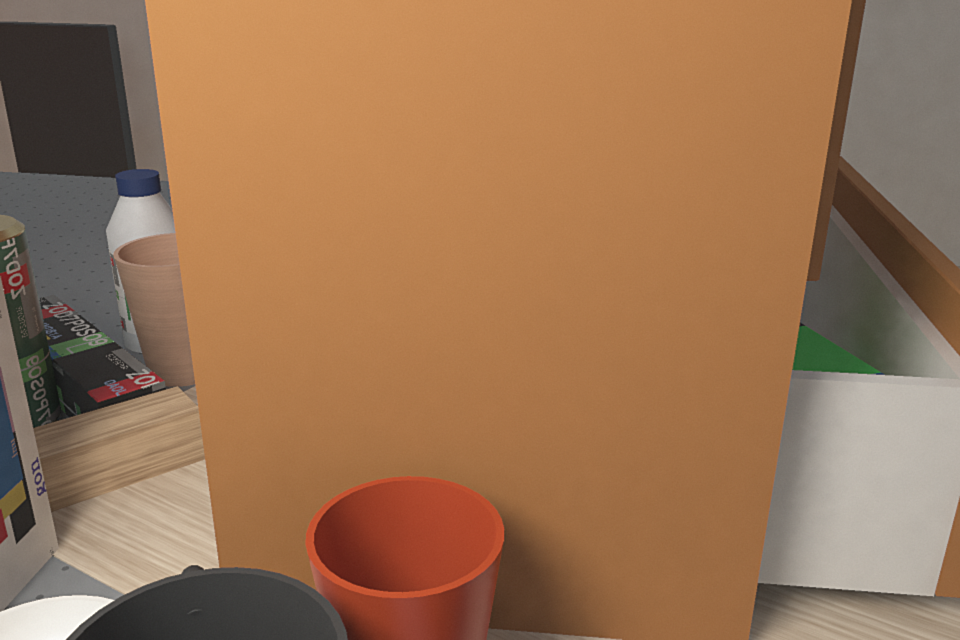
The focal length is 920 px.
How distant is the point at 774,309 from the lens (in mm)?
350

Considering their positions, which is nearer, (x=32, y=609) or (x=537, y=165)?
(x=537, y=165)

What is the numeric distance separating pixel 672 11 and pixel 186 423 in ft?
1.22

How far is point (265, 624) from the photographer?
1.069ft

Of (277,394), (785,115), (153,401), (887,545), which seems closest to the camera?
(785,115)

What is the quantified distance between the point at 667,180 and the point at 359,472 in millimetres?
181

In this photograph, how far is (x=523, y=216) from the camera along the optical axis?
0.35 m

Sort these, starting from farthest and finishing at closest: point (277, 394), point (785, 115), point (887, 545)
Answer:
point (887, 545)
point (277, 394)
point (785, 115)

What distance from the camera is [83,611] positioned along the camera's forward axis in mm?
408

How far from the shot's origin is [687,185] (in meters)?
0.34

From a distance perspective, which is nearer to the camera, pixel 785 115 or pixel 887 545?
pixel 785 115

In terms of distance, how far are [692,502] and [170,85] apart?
0.873ft

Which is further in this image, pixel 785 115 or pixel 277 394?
pixel 277 394

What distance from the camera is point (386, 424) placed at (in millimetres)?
390

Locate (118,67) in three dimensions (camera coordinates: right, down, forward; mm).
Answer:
(-982, -686, 2500)

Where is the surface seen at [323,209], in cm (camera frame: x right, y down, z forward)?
(-6.0, -4.2, 35.4)

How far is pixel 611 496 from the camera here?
1.285 ft

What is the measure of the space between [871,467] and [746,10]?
0.21 m

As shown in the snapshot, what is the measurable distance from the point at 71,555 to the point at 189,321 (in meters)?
0.18

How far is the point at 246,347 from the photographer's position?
38.2 centimetres

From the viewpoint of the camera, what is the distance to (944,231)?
3.46 metres

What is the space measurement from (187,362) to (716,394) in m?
0.40

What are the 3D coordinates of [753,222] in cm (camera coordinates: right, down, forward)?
(10.0, -3.6, 33.8)
